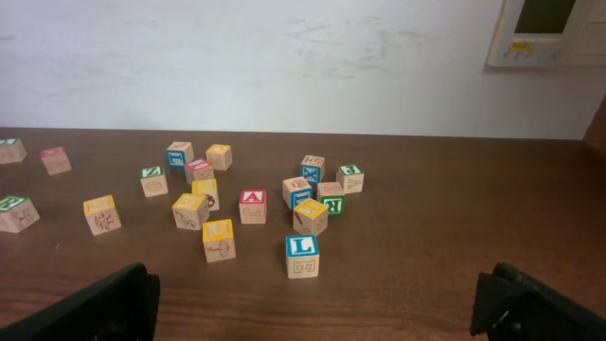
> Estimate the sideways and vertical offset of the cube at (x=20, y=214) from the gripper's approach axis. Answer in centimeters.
Left by 33.3cm and down by 12.7cm.
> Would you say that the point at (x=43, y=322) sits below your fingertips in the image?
Yes.
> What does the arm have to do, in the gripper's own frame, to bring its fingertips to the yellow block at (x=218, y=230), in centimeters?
Left by 8.7cm, down by 12.1cm and forward by 19.4cm.
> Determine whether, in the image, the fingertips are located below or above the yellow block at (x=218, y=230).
Below.
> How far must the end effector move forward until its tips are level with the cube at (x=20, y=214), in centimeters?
Around 23.2cm.
